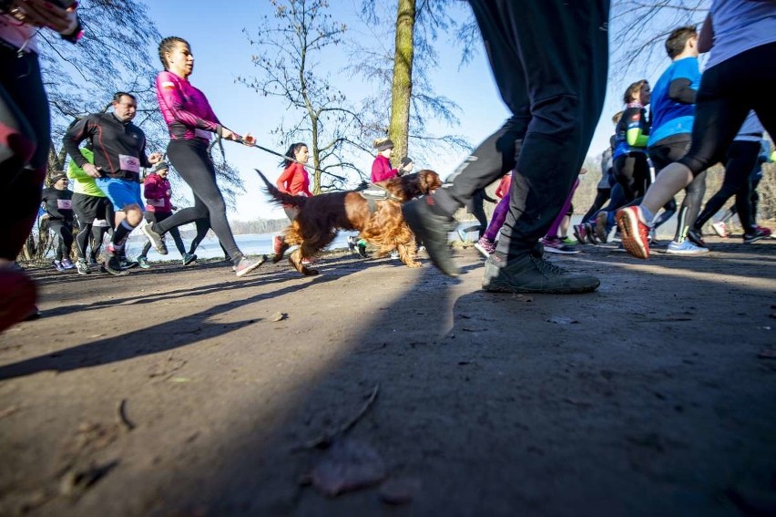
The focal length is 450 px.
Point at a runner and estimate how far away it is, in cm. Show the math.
Location: (194, 151)
Edge pixels: (170, 36), (238, 275)
Size in the image = sqrt((238 - 170)**2 + (275 - 36)**2) = 248 px
Real size ~ 140.8 cm
Depth = focal length * real size / size in the image = 450 * 140.8 / 248 = 255.5 cm
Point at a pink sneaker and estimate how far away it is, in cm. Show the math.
Location: (634, 232)
Edge pixels: (626, 207), (642, 258)
Size in the image = sqrt((642 - 626)**2 + (258 - 207)**2) = 53 px
Real size ~ 21.6 cm
Depth = focal length * real size / size in the image = 450 * 21.6 / 53 = 183.4 cm
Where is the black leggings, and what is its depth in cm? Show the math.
Location: (202, 191)
Edge pixels: (180, 140), (235, 263)
Size in the image = sqrt((235 - 180)**2 + (263 - 140)**2) = 135 px
Real size ~ 76.7 cm
Depth = focal length * real size / size in the image = 450 * 76.7 / 135 = 255.7 cm
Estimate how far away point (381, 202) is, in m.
3.111
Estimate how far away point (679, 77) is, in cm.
265.7
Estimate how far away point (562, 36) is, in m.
1.423
